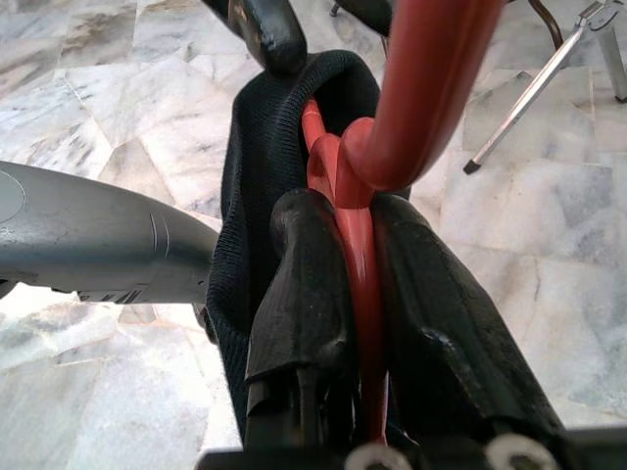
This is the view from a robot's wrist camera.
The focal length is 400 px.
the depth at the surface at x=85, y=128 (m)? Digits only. 1.312
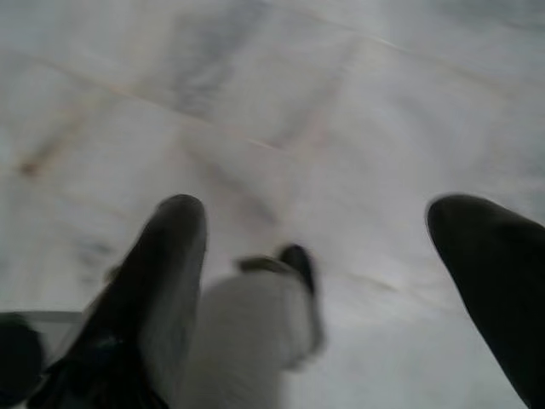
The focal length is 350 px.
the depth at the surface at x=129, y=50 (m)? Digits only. 0.752
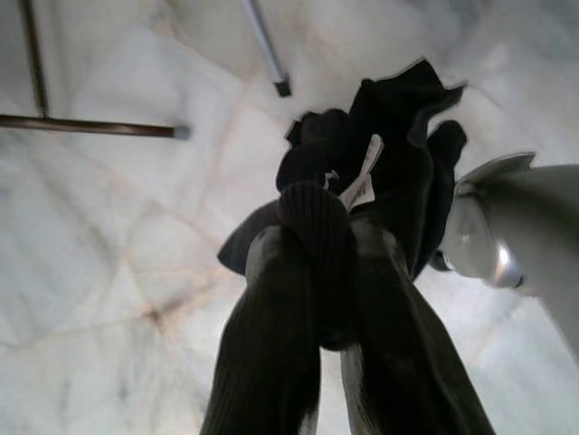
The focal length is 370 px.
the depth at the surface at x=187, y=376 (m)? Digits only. 0.803
